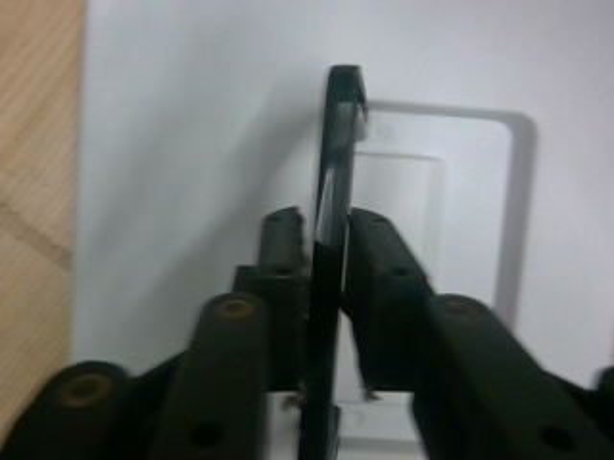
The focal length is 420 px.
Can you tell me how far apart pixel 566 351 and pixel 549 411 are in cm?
13.3

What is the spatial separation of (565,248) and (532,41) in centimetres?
7.8

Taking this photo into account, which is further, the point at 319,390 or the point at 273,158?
the point at 273,158

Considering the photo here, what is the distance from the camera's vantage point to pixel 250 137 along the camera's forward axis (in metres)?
0.15

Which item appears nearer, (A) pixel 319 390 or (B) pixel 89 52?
(A) pixel 319 390

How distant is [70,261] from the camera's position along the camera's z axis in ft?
0.51

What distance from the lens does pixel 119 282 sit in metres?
0.16

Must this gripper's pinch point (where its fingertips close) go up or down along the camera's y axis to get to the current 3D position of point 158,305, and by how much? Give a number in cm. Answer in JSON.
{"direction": "down", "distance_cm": 2.2}

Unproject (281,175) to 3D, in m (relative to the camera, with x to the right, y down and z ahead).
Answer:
(-0.010, -0.020, 0.156)

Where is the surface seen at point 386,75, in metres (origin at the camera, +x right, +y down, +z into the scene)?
(0.029, -0.057, 0.155)

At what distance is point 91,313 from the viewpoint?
6.19 inches

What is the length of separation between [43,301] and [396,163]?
146 millimetres

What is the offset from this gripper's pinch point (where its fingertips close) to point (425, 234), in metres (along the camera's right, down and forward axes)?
(0.041, -0.006, 0.046)

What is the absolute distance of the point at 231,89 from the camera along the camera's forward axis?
15.4cm

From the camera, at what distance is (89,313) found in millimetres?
157

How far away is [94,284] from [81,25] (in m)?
0.10

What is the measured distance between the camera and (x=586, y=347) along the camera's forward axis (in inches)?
6.46

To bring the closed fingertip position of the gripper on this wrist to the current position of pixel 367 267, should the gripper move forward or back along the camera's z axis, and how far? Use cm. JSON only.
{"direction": "back", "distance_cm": 2.9}

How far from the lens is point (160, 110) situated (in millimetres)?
153

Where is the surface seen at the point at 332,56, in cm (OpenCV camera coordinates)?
(0.9, -6.4, 15.4)

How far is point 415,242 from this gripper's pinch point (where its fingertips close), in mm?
59

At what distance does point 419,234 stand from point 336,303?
7.6cm

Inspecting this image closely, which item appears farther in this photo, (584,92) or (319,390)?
(584,92)

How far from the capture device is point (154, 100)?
0.15m

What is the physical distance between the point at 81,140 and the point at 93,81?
0.074ft
